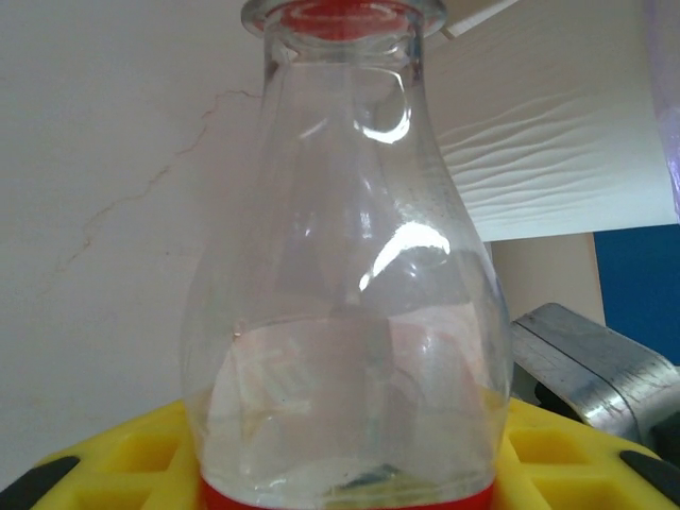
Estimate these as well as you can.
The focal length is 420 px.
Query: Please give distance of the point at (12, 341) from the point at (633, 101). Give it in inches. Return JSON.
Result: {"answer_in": 15}
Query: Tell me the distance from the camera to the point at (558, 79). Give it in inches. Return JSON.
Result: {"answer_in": 12}
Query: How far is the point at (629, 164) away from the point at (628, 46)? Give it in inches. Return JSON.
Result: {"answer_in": 3}
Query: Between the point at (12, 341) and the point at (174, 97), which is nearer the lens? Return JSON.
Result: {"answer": "point at (12, 341)"}
